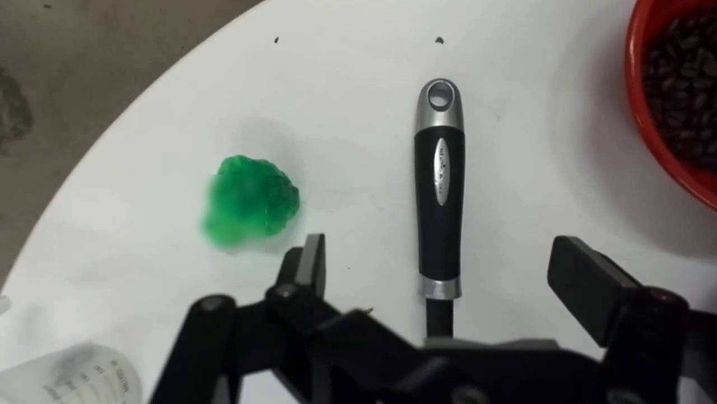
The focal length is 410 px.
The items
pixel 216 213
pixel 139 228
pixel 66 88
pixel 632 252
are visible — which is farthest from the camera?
pixel 66 88

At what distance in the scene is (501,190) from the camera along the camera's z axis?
0.253 m

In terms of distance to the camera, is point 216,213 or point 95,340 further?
point 95,340

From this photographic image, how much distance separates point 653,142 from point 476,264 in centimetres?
11.2

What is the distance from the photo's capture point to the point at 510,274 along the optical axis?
253 mm

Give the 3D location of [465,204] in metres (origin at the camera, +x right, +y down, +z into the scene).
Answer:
(0.067, 0.002, 0.255)

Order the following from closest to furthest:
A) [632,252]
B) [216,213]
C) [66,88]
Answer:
[216,213] < [632,252] < [66,88]

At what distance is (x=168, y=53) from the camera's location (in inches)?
41.90

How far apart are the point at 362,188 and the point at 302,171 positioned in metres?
0.040

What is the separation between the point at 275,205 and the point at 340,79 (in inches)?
3.66

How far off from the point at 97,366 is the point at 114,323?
0.093 ft

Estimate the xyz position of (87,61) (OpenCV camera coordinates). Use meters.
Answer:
(-0.713, -0.370, 1.086)

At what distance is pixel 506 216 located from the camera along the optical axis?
25.3cm

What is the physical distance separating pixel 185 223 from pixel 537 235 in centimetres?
22.5

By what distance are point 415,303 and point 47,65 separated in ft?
4.180

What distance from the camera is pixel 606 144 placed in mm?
246

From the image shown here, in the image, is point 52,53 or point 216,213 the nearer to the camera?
point 216,213

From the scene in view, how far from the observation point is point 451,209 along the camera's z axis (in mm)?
233

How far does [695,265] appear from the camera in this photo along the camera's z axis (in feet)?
0.795

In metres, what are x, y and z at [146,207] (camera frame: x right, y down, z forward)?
(-0.142, 0.004, 0.276)

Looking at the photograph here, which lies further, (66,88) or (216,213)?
(66,88)

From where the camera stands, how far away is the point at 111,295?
0.279 metres

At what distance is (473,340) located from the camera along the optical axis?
25.6 centimetres
